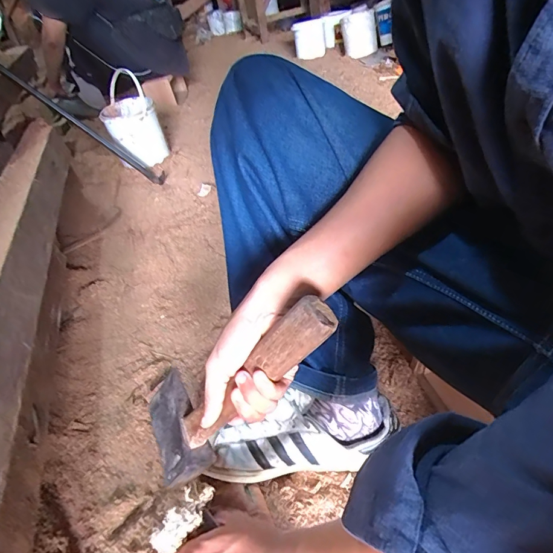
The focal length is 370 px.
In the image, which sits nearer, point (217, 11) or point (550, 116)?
point (550, 116)

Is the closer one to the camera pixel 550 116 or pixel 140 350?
pixel 550 116

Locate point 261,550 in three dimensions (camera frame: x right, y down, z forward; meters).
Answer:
(-0.014, 0.243, 0.329)

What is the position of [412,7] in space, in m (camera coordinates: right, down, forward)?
(0.092, -0.183, 0.252)

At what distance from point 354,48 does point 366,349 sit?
165.5cm

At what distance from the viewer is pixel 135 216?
1001 millimetres

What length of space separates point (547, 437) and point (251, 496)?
0.398m

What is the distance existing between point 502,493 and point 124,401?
58.7 cm

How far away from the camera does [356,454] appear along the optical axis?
0.455 meters

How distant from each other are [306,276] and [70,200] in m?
0.801

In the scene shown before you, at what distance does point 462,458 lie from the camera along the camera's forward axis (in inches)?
8.03

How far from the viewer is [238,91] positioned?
1.280 ft

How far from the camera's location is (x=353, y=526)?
0.216 metres

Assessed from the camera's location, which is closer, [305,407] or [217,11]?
[305,407]

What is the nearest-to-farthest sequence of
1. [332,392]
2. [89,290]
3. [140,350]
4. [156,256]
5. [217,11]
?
[332,392] → [140,350] → [89,290] → [156,256] → [217,11]

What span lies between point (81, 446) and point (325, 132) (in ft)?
1.834

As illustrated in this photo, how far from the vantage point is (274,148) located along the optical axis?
0.378 metres

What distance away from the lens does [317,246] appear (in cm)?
33.0

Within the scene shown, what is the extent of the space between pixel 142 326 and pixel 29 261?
0.255 meters

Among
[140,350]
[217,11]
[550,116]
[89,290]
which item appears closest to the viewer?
[550,116]

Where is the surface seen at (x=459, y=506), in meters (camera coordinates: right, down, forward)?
(0.088, 0.111, 0.179)

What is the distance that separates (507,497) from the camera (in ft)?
0.520

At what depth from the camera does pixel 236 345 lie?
31.8cm
